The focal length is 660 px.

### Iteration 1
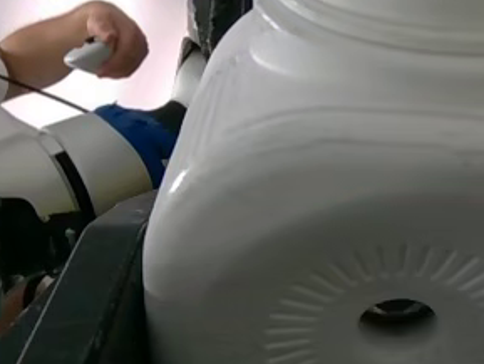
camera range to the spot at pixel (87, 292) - 7.1 cm
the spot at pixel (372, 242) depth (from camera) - 6.3 cm

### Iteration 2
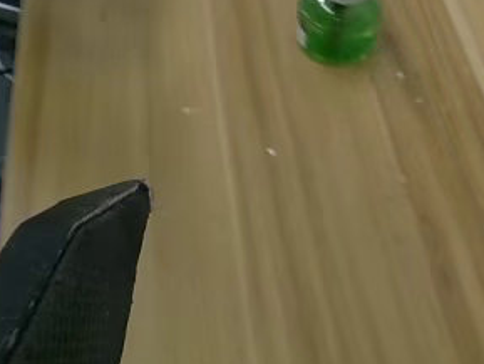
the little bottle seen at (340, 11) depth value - 30.6 cm
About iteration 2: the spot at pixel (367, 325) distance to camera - 24.5 cm

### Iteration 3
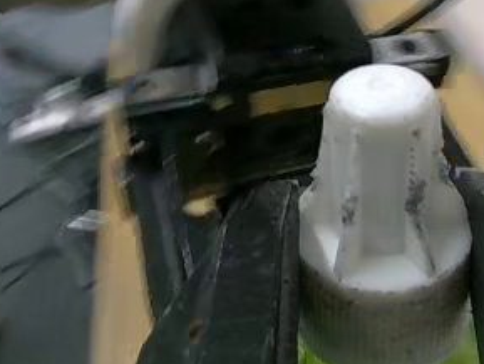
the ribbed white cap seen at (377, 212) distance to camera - 8.1 cm
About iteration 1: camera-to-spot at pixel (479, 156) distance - 5.6 cm

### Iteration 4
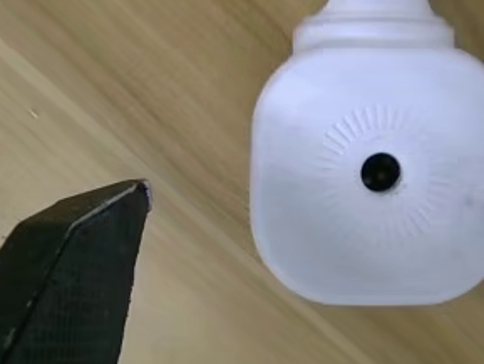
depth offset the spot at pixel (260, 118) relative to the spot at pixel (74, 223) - 3.0 cm
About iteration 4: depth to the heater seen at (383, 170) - 10.6 cm

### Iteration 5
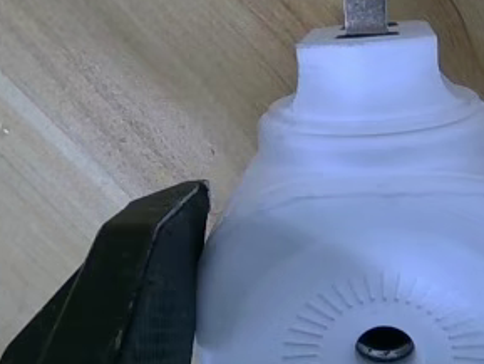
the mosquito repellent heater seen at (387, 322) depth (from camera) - 8.7 cm
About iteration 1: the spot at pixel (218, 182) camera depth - 6.1 cm
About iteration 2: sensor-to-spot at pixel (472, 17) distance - 33.6 cm
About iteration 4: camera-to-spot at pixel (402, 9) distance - 11.0 cm
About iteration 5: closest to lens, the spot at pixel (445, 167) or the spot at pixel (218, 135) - the spot at pixel (445, 167)
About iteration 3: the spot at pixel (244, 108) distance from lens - 13.6 cm
